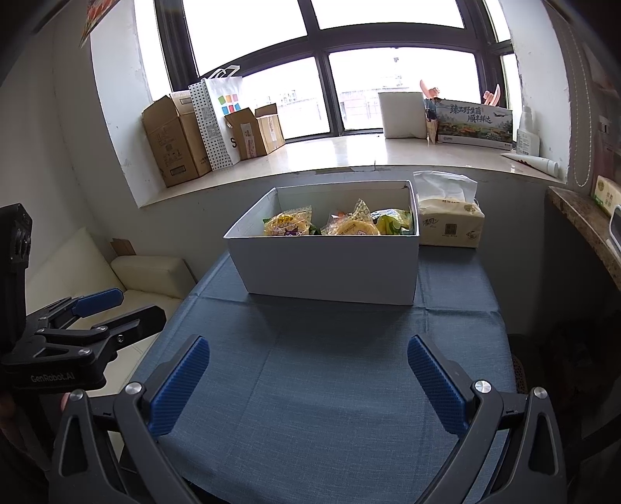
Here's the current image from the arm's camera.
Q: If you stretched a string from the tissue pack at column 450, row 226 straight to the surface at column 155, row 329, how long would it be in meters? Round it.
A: 0.46m
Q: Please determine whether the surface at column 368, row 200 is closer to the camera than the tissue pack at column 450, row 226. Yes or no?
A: No
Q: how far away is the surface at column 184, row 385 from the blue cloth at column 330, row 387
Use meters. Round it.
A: 0.22m
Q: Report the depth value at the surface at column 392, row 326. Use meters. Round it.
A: 0.31m
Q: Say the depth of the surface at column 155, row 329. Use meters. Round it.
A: 0.13m
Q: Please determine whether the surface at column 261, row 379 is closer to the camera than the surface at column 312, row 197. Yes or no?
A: Yes
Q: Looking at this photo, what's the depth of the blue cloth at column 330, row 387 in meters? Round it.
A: 0.26m
